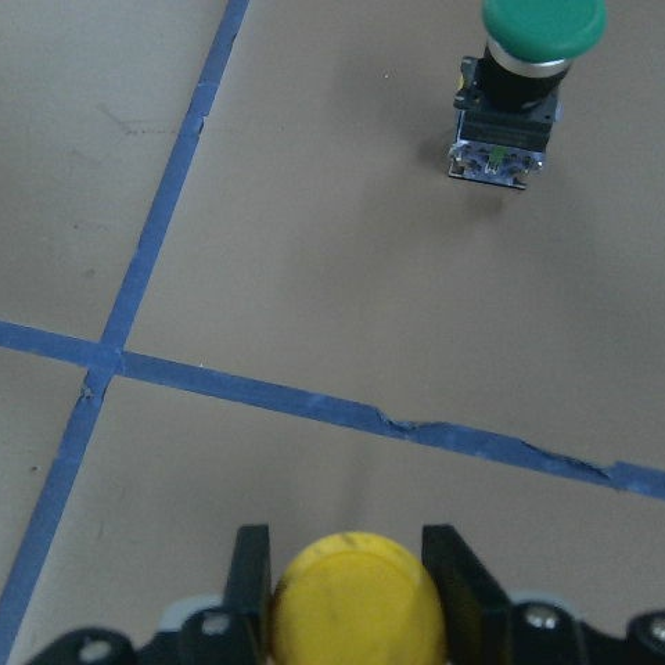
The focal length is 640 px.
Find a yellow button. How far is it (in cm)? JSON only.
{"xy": [355, 599], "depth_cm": 13.4}
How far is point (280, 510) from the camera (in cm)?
22.1
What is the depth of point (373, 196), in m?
0.268
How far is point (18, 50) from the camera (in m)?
0.308
